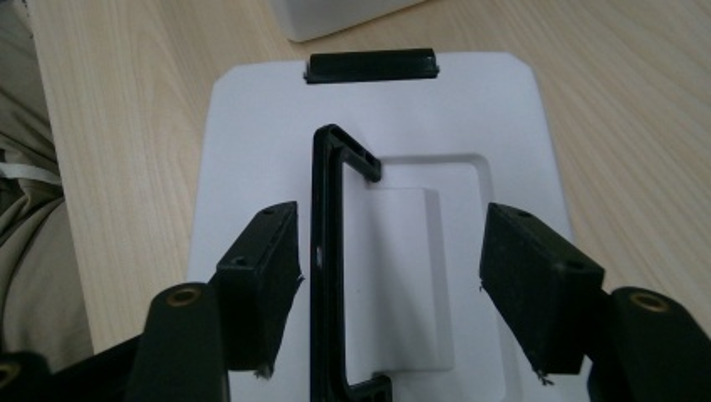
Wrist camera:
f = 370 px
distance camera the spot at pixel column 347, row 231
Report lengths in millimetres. About 166 millimetres from the camera.
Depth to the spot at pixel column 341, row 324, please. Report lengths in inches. Looks like 3.7 inches.
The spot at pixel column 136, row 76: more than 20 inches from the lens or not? no
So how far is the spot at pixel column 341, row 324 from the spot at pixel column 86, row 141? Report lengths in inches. Just about 8.5 inches.
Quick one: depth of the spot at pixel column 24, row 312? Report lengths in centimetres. I'd estimate 27.5 centimetres.
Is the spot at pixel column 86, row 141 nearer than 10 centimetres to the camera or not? no
